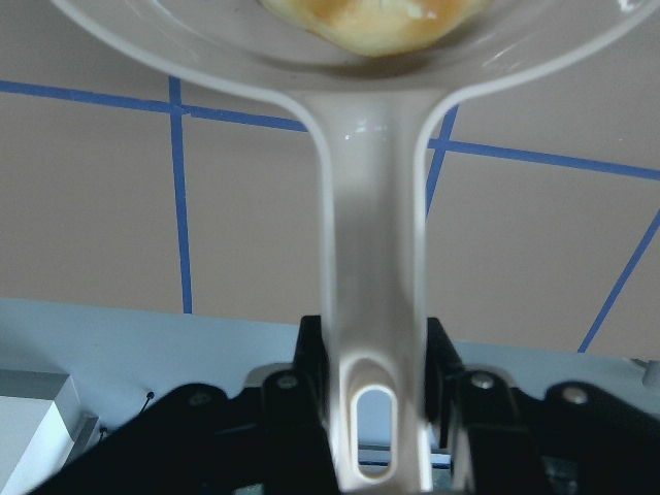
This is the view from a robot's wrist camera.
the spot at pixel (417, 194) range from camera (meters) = 0.141
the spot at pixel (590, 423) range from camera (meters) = 0.095
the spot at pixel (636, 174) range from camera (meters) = 0.455
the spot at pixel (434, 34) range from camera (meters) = 0.158
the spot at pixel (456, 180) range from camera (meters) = 0.456
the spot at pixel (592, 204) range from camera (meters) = 0.472
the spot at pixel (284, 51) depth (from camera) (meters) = 0.182
